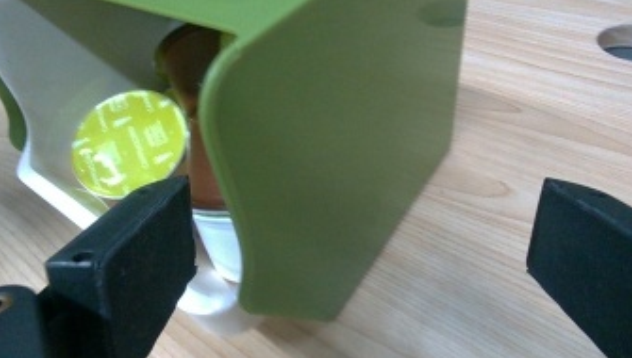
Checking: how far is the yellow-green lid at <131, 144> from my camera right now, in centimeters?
The camera is 18.0 cm from the yellow-green lid at <131, 144>.
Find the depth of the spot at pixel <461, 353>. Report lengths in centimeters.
15.3 cm or so.
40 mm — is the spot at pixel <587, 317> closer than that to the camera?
No
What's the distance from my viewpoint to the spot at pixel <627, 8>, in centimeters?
Somewhere near 29.5 cm.
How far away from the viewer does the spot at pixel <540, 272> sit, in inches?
Somewhere near 3.5 in.
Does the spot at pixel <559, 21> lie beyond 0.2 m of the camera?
Yes
